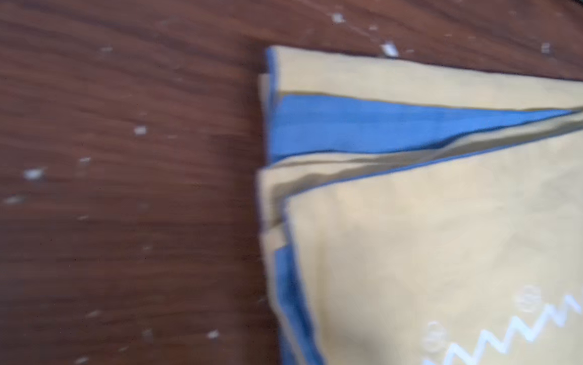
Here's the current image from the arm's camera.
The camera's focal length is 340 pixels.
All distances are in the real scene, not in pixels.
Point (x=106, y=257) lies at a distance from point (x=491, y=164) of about 0.149 m.
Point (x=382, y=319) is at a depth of 0.116 m.
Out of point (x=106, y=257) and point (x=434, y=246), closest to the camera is point (x=106, y=257).
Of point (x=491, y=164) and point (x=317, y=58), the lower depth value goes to point (x=317, y=58).
